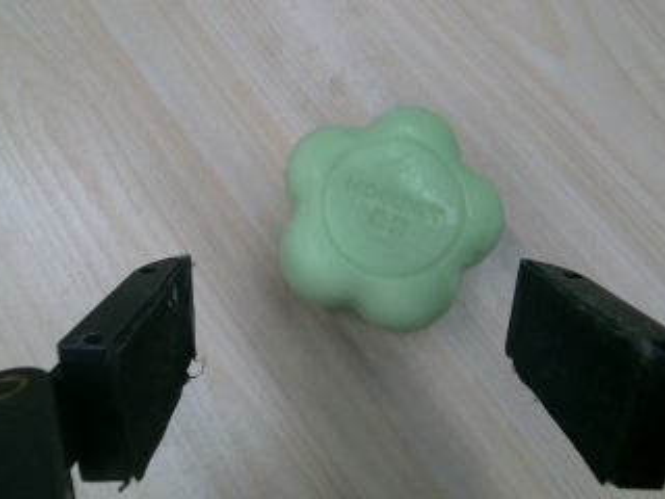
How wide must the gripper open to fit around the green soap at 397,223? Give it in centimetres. 5.7 cm.
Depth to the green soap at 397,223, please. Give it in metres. 0.121 m.
